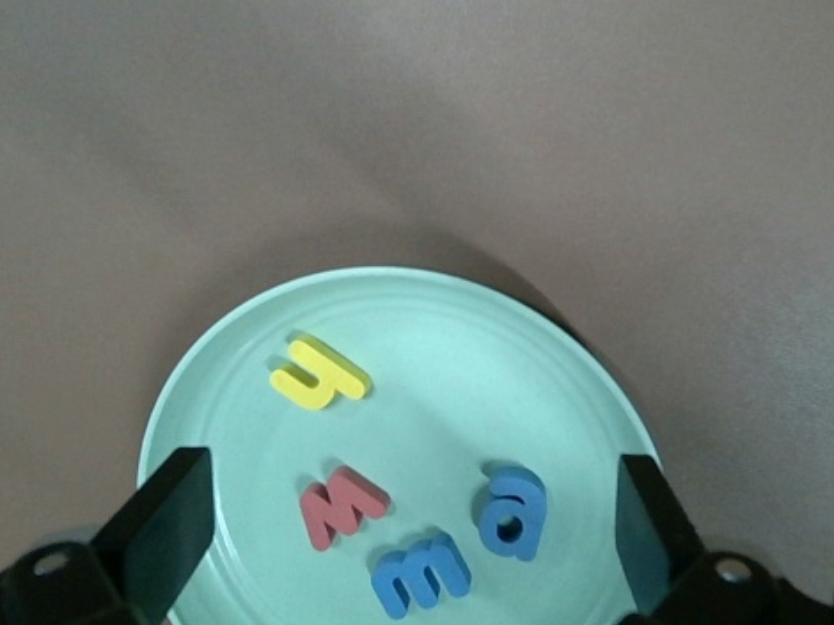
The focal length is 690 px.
(1) How wide do my fingers need to spread to hold the red letter?
Solution: 32 millimetres
(2) Please tell me the depth of the red letter as seen from the camera.
Solution: 269 millimetres
(3) Distance of the green plate from the lens?
Solution: 259 millimetres
